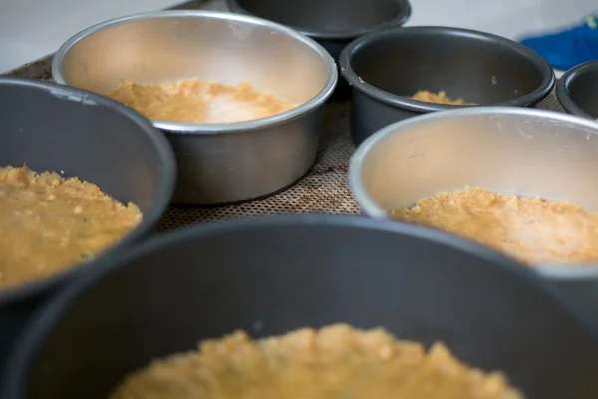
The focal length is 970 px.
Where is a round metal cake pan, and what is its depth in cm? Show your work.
Position in the image: (225, 63)
Edge pixels: (78, 33), (317, 141)
Size in pixels = √((317 − 78)² + (141 − 33)²) = 262 px
Physical size ≈ 16.7 cm
Depth = focal length × physical size ÷ size in pixels = 970 × 16.7 ÷ 262 = 61.8 cm
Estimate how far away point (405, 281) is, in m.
0.44
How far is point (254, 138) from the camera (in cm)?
53.0
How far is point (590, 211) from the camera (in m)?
0.55
